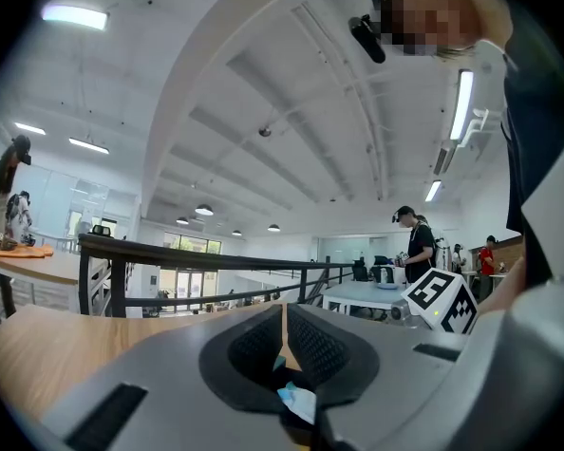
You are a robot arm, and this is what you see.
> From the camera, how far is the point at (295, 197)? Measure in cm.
About 646.7cm.
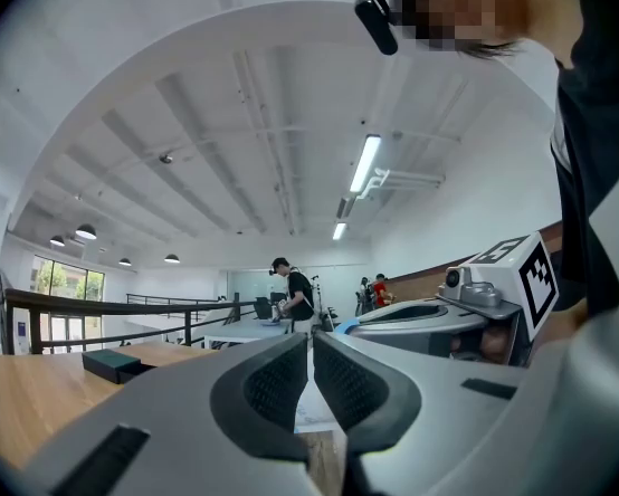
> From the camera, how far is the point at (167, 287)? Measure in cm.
About 576.4cm.
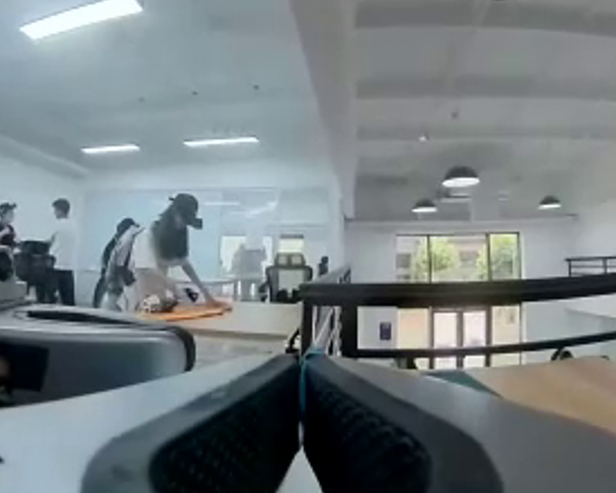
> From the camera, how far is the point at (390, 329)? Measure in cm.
About 965.0cm.
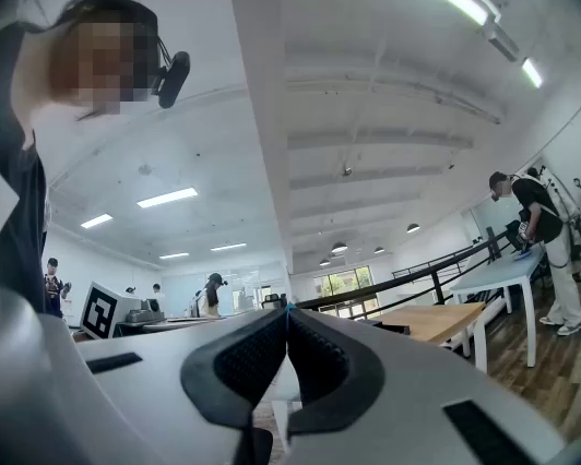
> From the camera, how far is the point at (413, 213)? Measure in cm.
About 647.6cm.
